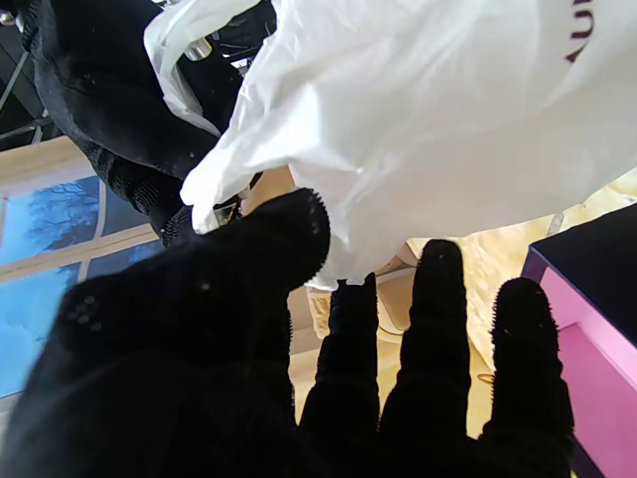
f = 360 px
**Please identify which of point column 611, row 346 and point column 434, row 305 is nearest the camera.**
Point column 434, row 305.

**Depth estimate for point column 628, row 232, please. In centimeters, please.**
Around 18.2 centimeters.

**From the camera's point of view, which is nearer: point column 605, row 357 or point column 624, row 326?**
Point column 624, row 326.

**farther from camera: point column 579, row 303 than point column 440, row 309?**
Yes.

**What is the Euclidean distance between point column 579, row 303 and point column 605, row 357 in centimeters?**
Around 5.0 centimeters.

